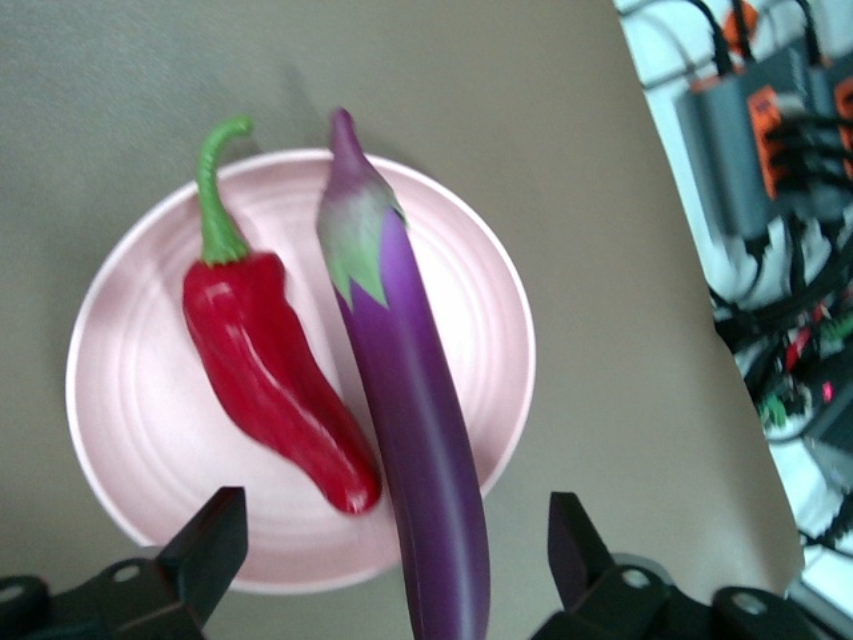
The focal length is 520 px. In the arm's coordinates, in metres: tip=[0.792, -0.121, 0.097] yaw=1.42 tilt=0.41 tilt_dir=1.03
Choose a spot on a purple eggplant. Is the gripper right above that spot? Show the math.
Purple eggplant: pixel (413, 400)
Spot straight below the gripper: (348, 433)
Gap right in the image ≈ 0.022 m
Gap up in the image ≈ 0.021 m
Image right, in the arm's axes = (cos(yaw), sin(yaw)) = (cos(1.42), sin(1.42)) = (0.150, 0.989)
Image up, in the arm's axes = (-sin(yaw), cos(yaw)) = (-0.989, 0.150)
Move = gap right · image right + gap up · image up = 0.022 · (0.150, 0.989) + 0.021 · (-0.989, 0.150) = (-0.017, 0.025) m
Target = tip + move = (0.792, -0.121) + (-0.017, 0.025) = (0.775, -0.096) m
Length of the move = √((-0.017)² + 0.025²) = 0.030 m
Lined up (within 0.02 m)? 0.030 ≥ 0.02, so no
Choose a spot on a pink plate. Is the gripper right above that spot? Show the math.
Pink plate: pixel (157, 446)
Spot straight below the gripper: (348, 433)
Gap right in the image ≈ -0.079 m
Gap up in the image ≈ -0.001 m
Image right, in the arm's axes = (cos(yaw), sin(yaw)) = (cos(1.42), sin(1.42)) = (0.150, 0.989)
Image up, in the arm's axes = (-sin(yaw), cos(yaw)) = (-0.989, 0.150)
Move = gap right · image right + gap up · image up = -0.079 · (0.150, 0.989) + (-0.001) · (-0.989, 0.150) = (-0.011, -0.078) m
Target = tip + move = (0.792, -0.121) + (-0.011, -0.078) = (0.781, -0.199) m
Length of the move = √((-0.011)² + (-0.078)²) = 0.079 m
Lined up (within 0.02 m)? 0.079 ≥ 0.02, so no
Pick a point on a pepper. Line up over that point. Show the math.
Pepper: pixel (271, 386)
Spot straight below the gripper: (348, 433)
Gap right in the image ≈ -0.032 m
Gap up in the image ≈ 0.031 m
Image right, in the arm's axes = (cos(yaw), sin(yaw)) = (cos(1.42), sin(1.42)) = (0.150, 0.989)
Image up, in the arm's axes = (-sin(yaw), cos(yaw)) = (-0.989, 0.150)
Move = gap right · image right + gap up · image up = -0.032 · (0.150, 0.989) + 0.031 · (-0.989, 0.150) = (-0.035, -0.027) m
Target = tip + move = (0.792, -0.121) + (-0.035, -0.027) = (0.757, -0.148) m
Length of the move = √((-0.035)² + (-0.027)²) = 0.044 m
Lined up before moving (within 0.02 m)? 0.044 ≥ 0.02, so no
